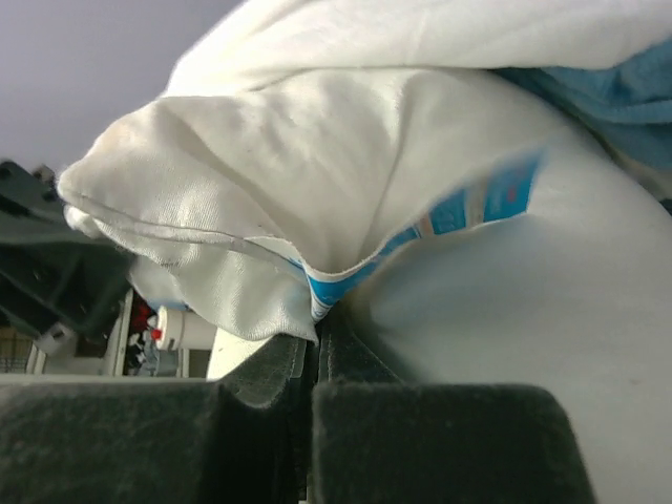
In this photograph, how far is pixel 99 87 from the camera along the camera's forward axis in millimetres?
532

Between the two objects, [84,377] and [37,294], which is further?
[84,377]

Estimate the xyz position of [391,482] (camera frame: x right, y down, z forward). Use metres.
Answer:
(0.004, 0.016, 0.028)

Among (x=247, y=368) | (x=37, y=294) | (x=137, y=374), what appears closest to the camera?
(x=247, y=368)

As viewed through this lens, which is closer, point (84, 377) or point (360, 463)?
point (360, 463)

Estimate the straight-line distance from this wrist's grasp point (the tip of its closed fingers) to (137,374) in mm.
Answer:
2069

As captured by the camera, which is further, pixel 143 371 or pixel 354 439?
pixel 143 371

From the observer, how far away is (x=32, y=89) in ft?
1.700

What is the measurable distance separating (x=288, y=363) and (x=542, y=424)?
62 mm

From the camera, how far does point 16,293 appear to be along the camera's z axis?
0.748 feet

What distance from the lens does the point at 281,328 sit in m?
0.108

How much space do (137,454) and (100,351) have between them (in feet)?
8.178

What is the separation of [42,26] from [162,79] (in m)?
0.132

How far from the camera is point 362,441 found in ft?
0.098

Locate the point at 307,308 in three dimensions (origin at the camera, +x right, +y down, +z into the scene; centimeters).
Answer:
(-0.9, 1.5, 11.3)

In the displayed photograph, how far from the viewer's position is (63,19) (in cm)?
46.3

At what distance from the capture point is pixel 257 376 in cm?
7.9

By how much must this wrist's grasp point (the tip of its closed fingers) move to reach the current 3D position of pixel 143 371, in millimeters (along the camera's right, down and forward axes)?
(-918, 528, 1776)

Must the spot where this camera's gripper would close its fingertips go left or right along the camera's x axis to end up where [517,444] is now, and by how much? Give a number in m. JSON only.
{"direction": "right", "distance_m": 0.019}

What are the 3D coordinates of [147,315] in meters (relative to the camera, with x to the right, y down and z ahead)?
(-0.987, 0.311, 2.105)

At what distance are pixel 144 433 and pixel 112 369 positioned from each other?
218.9 centimetres

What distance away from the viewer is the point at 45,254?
8.43 inches

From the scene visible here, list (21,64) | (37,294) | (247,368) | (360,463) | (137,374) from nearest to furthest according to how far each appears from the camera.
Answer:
(360,463), (247,368), (37,294), (21,64), (137,374)

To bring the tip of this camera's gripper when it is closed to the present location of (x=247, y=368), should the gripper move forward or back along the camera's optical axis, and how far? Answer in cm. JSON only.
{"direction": "back", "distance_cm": 6.5}

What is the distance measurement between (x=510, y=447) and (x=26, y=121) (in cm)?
70.5

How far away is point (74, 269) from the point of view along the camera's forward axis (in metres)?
0.213
